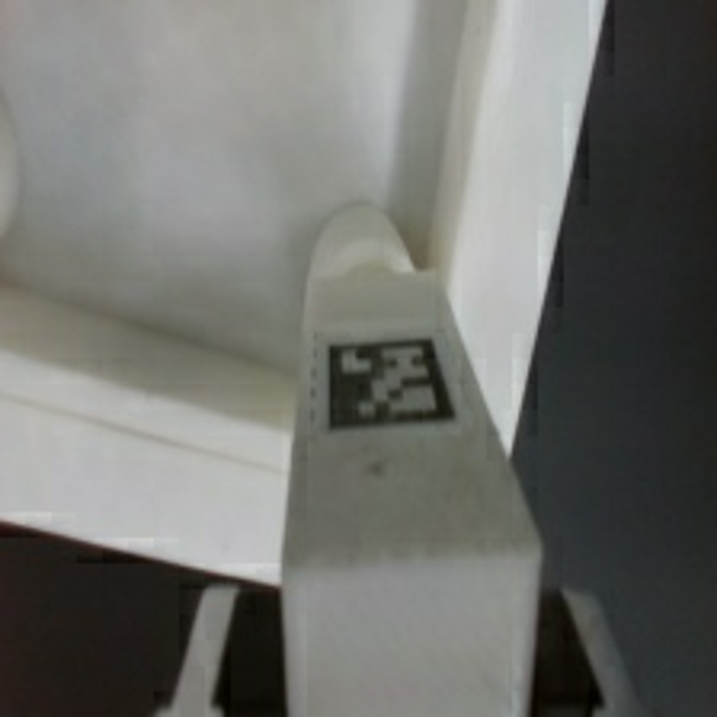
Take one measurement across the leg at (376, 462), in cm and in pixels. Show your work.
Real size: about 3.0 cm
Edge pixels: (292, 462), (507, 462)
Size in pixels = 507 - 292 = 215 px
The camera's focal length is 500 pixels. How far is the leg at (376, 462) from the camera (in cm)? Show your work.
Depth = focal length * real size / size in pixels = 500 * 3.0 / 215 = 7.0 cm
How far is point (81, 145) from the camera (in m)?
0.139
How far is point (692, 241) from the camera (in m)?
0.167
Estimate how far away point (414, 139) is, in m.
0.147
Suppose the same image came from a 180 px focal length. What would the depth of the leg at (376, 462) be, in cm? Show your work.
Depth = focal length * real size / size in pixels = 180 * 3.0 / 215 = 2.5 cm
